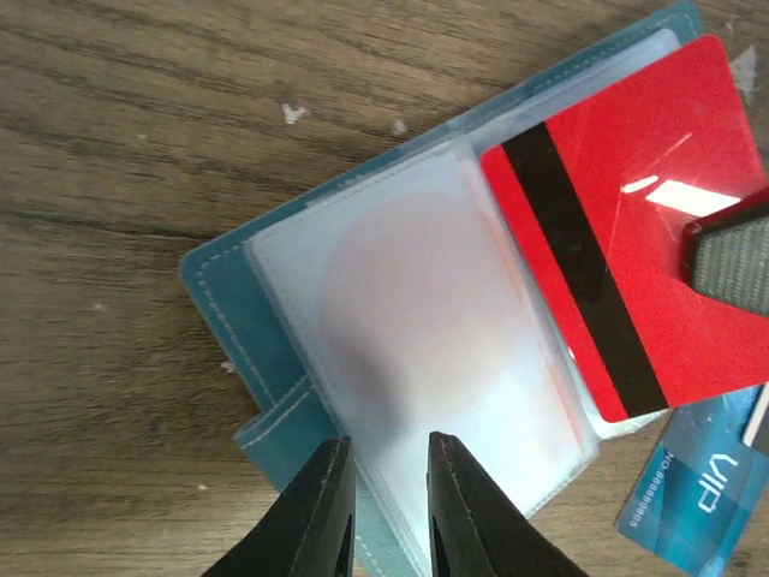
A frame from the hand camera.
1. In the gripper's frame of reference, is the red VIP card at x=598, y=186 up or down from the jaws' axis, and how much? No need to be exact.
The gripper should go 5 cm up.
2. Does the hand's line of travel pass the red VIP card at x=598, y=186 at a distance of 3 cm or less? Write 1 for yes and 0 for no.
0
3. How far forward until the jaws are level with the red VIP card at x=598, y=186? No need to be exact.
Roughly 4 cm ahead of the tips.
